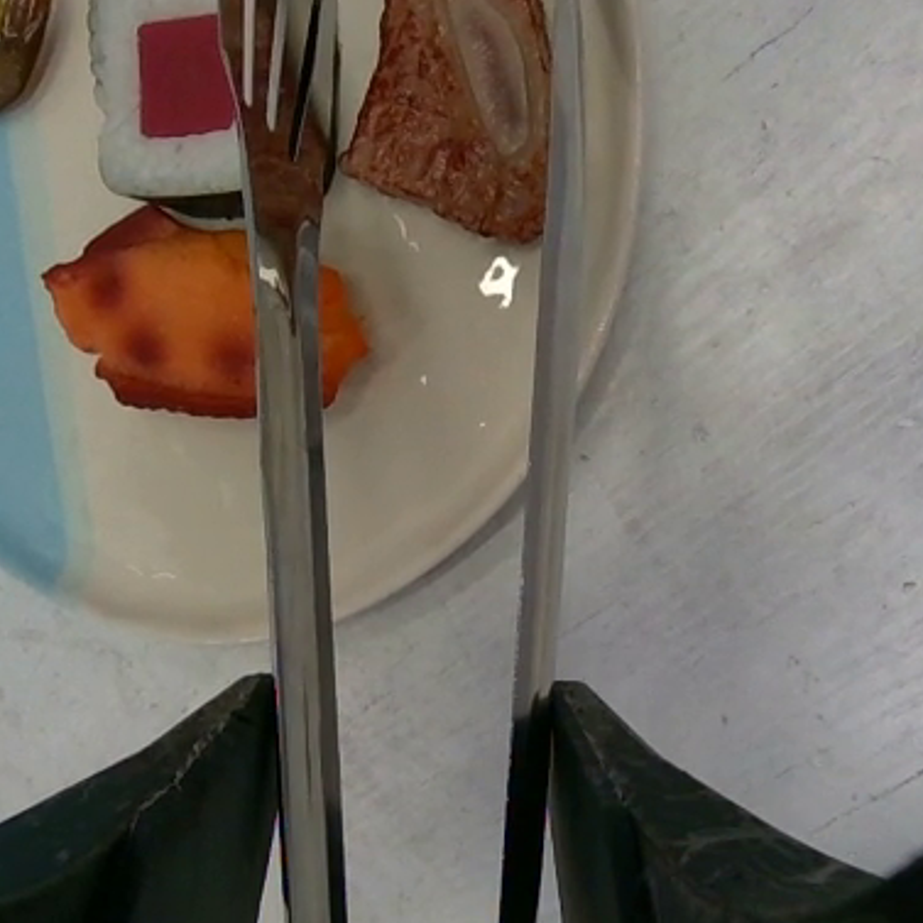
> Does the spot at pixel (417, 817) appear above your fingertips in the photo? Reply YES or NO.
NO.
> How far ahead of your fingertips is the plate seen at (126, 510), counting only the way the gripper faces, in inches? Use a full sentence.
The plate seen at (126, 510) lies ahead of the gripper tips, along the gripper axis, by 3.2 inches.
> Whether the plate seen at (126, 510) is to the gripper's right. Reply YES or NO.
NO
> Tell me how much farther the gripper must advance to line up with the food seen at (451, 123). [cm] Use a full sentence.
The axial distance from the jaws to the food seen at (451, 123) is 10.2 centimetres.
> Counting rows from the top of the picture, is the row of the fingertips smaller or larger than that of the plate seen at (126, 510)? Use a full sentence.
The row number is larger for the fingertips.
